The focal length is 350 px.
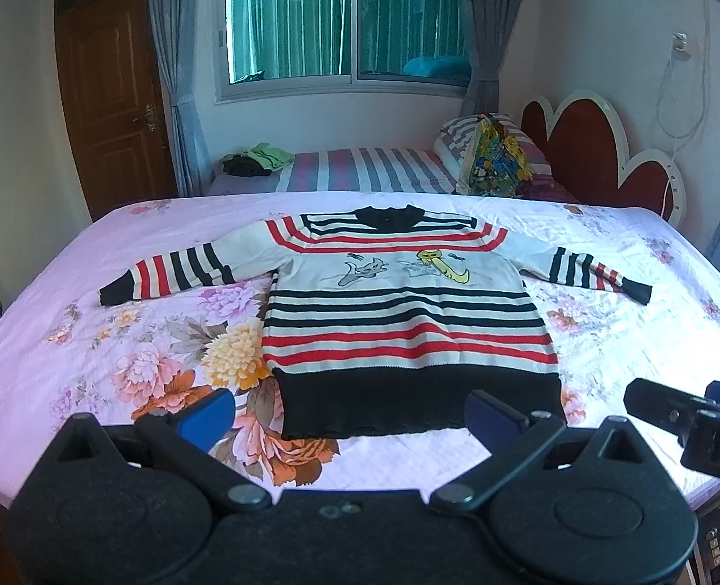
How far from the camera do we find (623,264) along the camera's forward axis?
0.670 m

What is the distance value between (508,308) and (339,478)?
14.62 inches

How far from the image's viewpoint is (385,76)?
1953 millimetres

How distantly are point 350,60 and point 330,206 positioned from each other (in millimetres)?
1621

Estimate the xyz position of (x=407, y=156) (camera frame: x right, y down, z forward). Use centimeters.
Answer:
(28.7, -81.9, 201.6)

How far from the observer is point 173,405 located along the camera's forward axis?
0.375 metres

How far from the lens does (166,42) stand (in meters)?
1.433

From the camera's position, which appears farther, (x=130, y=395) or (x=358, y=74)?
(x=358, y=74)

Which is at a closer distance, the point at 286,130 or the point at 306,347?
the point at 306,347

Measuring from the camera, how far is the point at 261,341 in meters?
0.470

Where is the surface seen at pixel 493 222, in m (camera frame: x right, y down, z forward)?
(0.318, -0.170, 0.797)

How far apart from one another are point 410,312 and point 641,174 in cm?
139.7

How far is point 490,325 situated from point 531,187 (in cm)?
134.6

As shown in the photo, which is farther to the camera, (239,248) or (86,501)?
(239,248)

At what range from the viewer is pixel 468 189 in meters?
1.609

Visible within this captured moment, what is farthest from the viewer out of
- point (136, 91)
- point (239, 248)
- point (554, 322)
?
point (136, 91)

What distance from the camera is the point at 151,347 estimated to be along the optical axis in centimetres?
44.5

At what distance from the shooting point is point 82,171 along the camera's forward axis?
190.8 cm

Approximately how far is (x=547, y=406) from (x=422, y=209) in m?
0.524

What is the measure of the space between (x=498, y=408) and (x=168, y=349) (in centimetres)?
46.3

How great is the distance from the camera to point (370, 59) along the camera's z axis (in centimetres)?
191.0

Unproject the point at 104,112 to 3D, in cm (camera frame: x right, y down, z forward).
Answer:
(-170.2, -124.6, 169.5)

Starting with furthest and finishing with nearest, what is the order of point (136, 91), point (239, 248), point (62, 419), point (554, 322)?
point (136, 91) > point (239, 248) > point (554, 322) > point (62, 419)
